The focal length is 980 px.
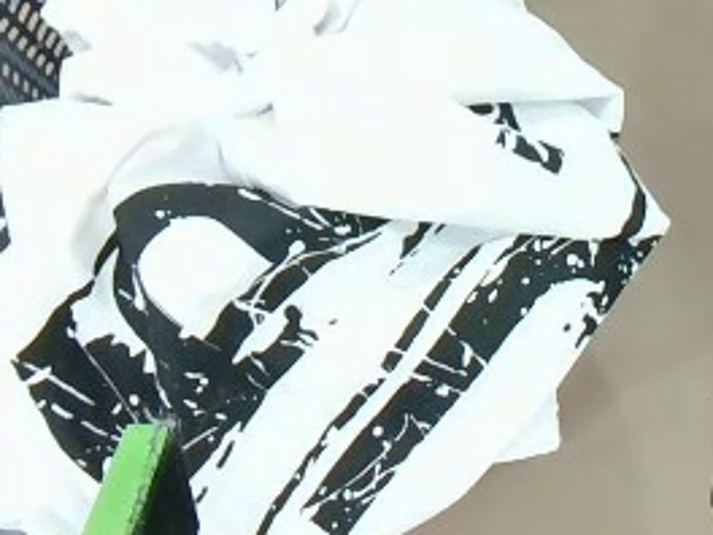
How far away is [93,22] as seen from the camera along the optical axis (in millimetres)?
468

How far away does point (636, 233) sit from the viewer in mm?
359

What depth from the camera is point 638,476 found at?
525 mm

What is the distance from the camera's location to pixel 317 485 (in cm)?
38.8

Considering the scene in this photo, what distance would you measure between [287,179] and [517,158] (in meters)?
0.083

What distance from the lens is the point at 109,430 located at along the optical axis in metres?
0.370

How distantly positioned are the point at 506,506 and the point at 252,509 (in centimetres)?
19.1

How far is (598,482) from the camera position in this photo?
20.74 inches

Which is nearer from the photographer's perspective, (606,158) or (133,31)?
(606,158)

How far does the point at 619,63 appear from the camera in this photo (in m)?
0.569

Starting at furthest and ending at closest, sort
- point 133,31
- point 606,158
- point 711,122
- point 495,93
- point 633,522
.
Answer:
point 711,122 → point 633,522 → point 133,31 → point 495,93 → point 606,158

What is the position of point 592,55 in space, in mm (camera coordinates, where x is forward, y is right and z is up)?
(572, 143, 128)

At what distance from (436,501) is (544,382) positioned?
66 mm

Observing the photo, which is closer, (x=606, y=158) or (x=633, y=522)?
(x=606, y=158)

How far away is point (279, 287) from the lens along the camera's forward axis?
369mm

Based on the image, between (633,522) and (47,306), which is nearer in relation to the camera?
(47,306)

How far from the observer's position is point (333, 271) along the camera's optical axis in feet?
1.213

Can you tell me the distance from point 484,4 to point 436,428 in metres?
0.179

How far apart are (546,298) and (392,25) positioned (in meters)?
0.130

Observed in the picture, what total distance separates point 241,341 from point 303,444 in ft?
0.159

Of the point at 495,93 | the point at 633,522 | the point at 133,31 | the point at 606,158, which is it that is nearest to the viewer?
the point at 606,158

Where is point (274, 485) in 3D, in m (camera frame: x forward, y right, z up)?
(0.387, -0.034, -0.088)

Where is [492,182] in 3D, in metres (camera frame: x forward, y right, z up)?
(0.341, 0.048, 0.030)
